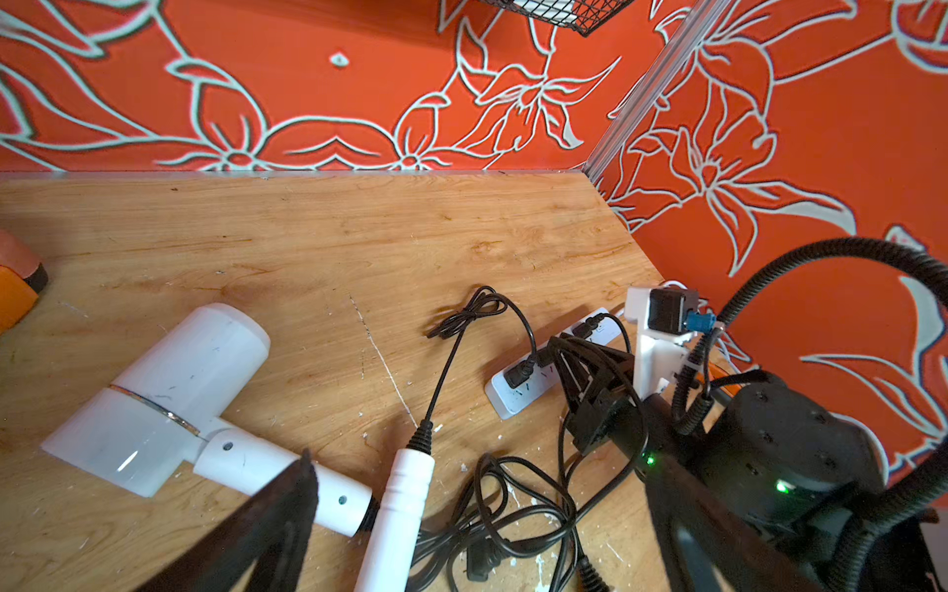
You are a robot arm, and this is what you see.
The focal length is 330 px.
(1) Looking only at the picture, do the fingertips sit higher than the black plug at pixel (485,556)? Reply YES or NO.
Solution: YES
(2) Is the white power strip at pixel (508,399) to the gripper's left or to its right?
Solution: right
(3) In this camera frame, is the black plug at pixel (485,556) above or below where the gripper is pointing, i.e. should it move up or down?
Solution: down
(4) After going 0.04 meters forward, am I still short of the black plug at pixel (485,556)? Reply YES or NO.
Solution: YES
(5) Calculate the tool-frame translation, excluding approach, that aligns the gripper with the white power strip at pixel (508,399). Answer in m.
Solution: 0.032 meters right, then 0.175 meters down
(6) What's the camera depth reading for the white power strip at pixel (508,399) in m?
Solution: around 0.357 meters
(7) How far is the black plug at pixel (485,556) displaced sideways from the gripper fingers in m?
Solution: 0.005 meters right
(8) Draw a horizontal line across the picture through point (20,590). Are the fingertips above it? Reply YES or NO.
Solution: YES
